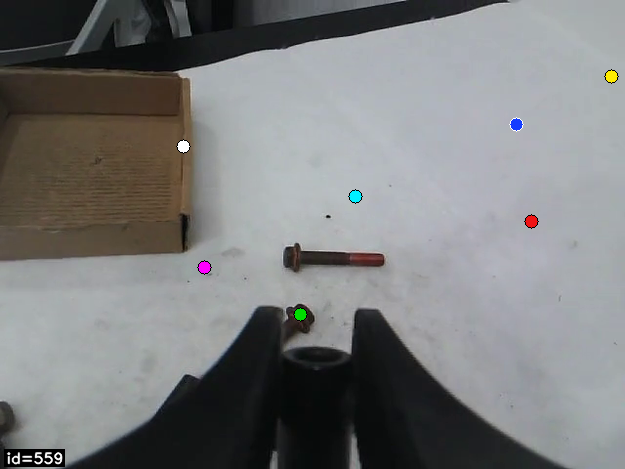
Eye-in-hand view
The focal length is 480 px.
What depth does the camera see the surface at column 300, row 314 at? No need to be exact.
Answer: ~31 centimeters
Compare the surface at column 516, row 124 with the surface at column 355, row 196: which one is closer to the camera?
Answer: the surface at column 355, row 196
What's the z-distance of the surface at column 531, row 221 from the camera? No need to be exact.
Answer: ~41 centimeters
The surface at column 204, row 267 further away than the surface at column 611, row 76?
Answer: no
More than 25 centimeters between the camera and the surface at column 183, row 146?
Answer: yes
